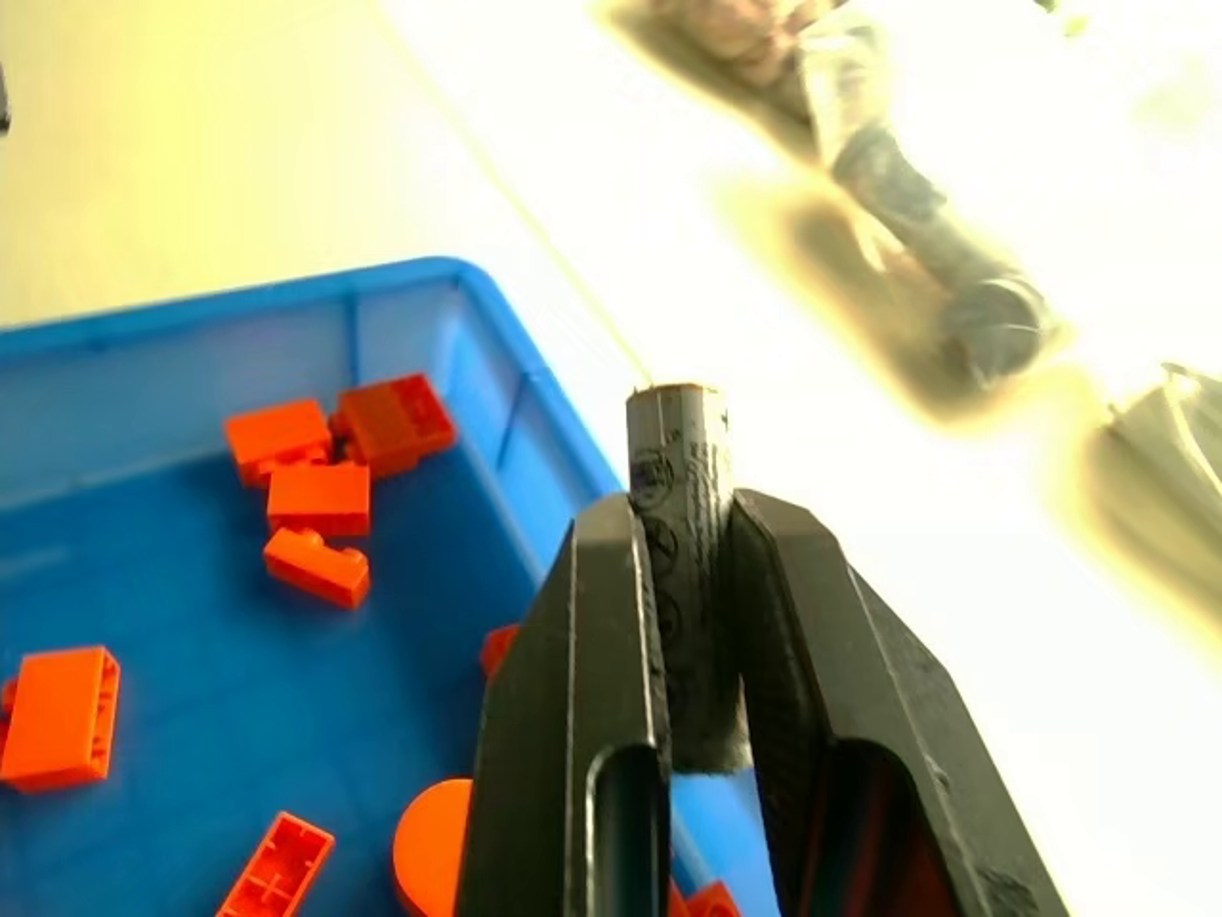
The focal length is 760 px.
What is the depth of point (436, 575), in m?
0.238
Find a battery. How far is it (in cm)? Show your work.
Pixel: (684, 556)
Endpoints: (674, 385), (700, 772)
Size in the image = sqrt((700 - 674)^2 + (772 - 385)^2) = 388 px
Real size: about 4.7 cm
Distance = focal length * real size / size in the image = 760 * 4.7 / 388 = 9.2 cm
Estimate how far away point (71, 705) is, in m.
0.182
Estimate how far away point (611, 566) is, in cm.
7.5
